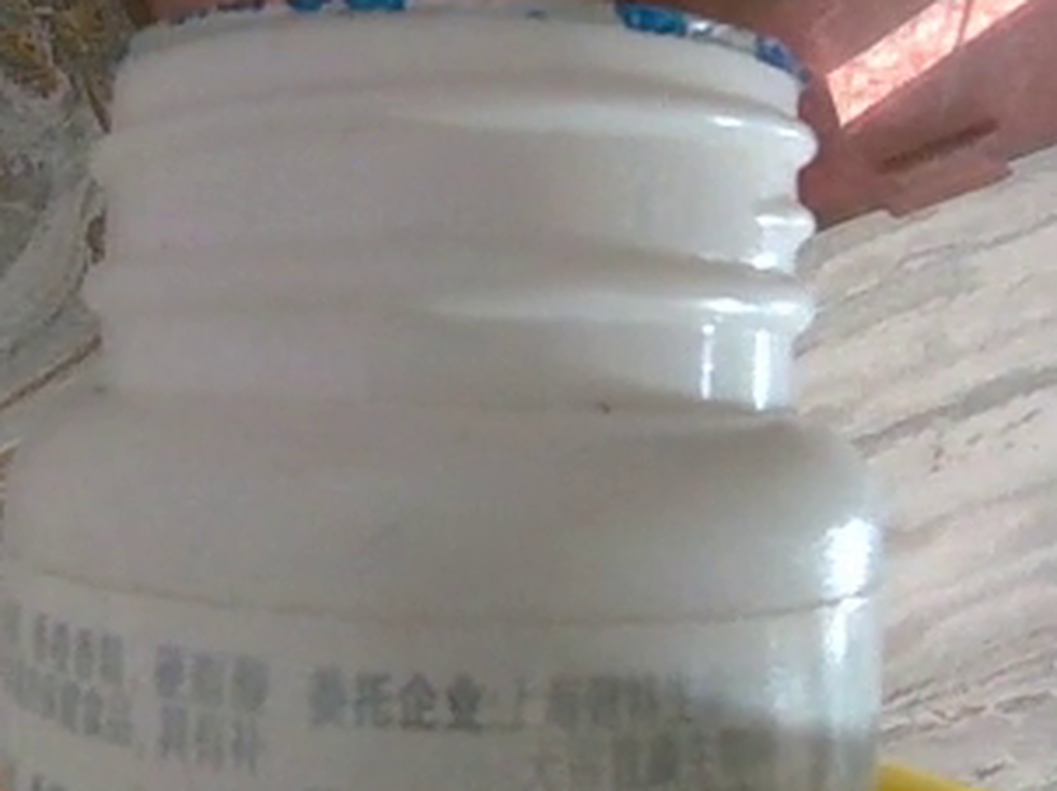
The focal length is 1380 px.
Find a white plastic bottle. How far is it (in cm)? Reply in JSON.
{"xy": [435, 768], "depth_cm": 5.6}
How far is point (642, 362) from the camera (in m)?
0.06
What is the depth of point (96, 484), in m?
0.06
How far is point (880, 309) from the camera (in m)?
0.12
